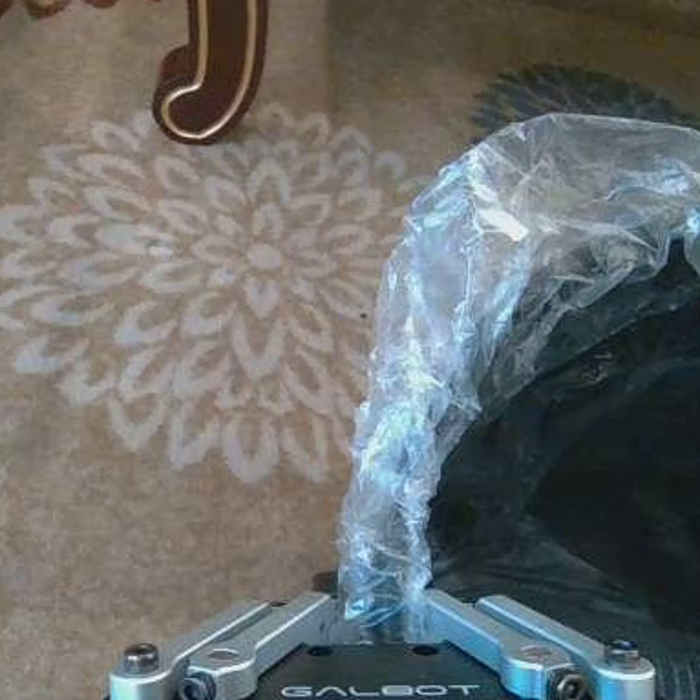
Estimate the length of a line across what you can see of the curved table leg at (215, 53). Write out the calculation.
True span ≈ 6.8 cm
Edge pixels: (185, 45), (261, 65)
Apparent span = √((261 − 185)² + (65 − 45)²) = 79 px
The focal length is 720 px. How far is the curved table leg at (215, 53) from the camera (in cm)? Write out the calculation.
Depth = focal length × true span / apparent span = 720 × 6.8 / 79 = 62.0 cm
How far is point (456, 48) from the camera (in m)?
0.90
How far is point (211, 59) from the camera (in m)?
0.63
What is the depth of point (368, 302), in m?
0.63
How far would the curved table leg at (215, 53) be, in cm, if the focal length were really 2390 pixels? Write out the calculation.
Depth = focal length × true span / apparent span = 2390 × 6.8 / 79 = 205.7 cm
